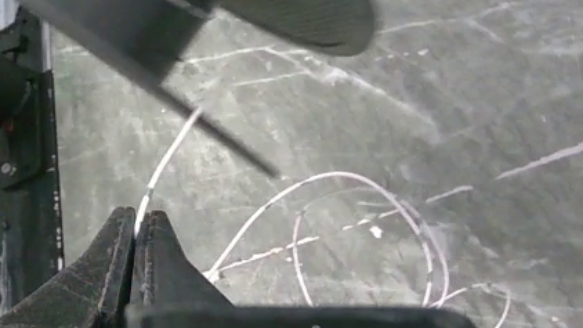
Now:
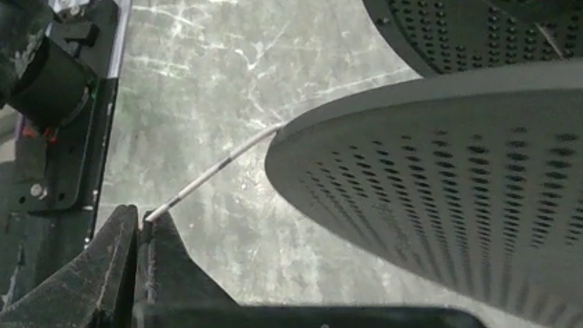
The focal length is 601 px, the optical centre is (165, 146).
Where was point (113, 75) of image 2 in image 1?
[48, 68]
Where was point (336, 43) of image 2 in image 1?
out of view
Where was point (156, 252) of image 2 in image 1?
on the gripper
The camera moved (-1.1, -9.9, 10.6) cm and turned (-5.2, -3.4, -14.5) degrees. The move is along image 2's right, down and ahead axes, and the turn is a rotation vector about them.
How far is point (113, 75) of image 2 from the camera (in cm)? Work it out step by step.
Match in image 1: (48, 68)
Lens distortion: small
Without the rotation = (48, 68) rotated by (5.2, 3.4, 14.5) degrees = (113, -10)
Parallax in y = -10 - 75 = -85 px
Pixels from centre = -10 - 146 = -156 px
Depth = (focal length * move down - pixels from centre * move ahead) / parallax = (601 * (-9.9) - (-156) * 10.6) / (-85) = (-5949.9 - (-1653.6)) / (-85) = -4296.3 / (-85) = 50.5 cm
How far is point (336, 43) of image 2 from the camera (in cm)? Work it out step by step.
Match in image 1: out of view, so can't triangulate
Depth by eye ~ 41.7 cm
